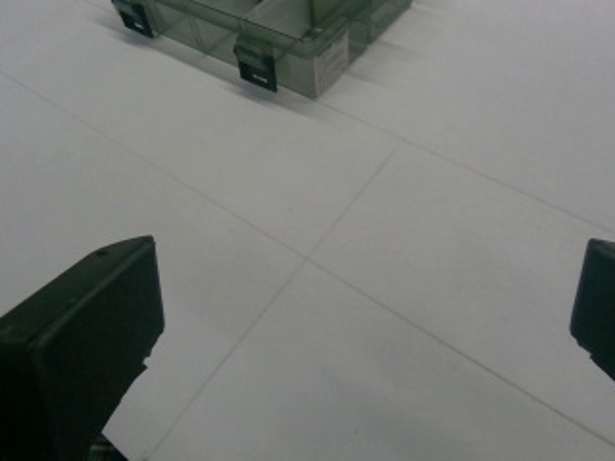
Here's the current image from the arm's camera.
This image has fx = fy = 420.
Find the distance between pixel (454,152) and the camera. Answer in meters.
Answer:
0.231 m.
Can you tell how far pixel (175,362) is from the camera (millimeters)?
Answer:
184 mm.
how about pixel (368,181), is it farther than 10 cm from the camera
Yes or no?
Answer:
Yes.
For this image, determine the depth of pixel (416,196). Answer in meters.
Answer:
0.218 m.
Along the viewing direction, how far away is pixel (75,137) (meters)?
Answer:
0.265 m.
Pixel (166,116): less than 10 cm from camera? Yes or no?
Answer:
No.
